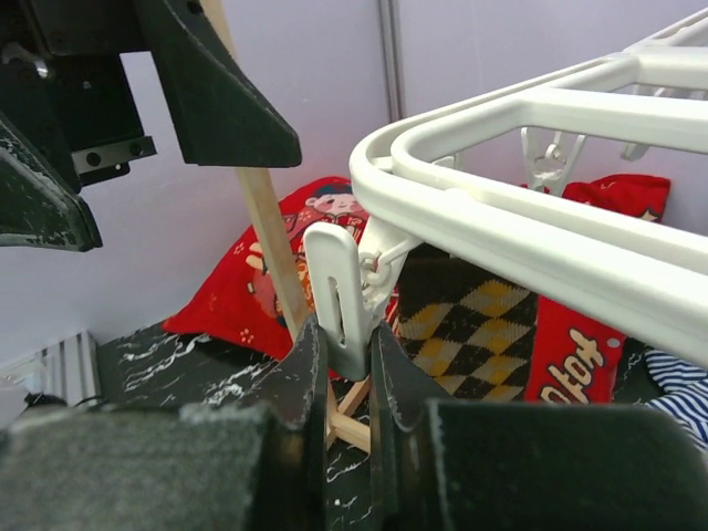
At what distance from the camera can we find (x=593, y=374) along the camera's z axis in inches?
18.92

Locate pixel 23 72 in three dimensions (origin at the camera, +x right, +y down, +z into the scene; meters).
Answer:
(-0.123, -0.072, 0.157)

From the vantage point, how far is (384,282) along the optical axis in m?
0.12

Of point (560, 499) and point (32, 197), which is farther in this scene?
point (32, 197)

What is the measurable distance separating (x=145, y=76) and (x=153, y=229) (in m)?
0.26

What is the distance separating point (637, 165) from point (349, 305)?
57.9 centimetres

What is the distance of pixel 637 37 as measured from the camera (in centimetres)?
47.8

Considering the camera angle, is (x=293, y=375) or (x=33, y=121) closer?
(x=293, y=375)

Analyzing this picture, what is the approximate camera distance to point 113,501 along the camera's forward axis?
0.03m

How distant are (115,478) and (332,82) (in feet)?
2.86

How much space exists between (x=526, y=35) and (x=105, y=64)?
22.88 inches

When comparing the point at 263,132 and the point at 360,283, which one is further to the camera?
the point at 263,132

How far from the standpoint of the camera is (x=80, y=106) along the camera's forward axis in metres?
0.18

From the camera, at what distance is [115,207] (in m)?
0.73

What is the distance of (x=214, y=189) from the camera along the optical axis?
2.621 ft

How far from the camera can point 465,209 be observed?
0.363 feet

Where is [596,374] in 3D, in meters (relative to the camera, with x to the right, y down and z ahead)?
(0.268, 0.117, 0.482)

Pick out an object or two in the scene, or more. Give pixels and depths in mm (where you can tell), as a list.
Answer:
- white clip peg (337, 294): 118 mm
- checkered sock (465, 321)
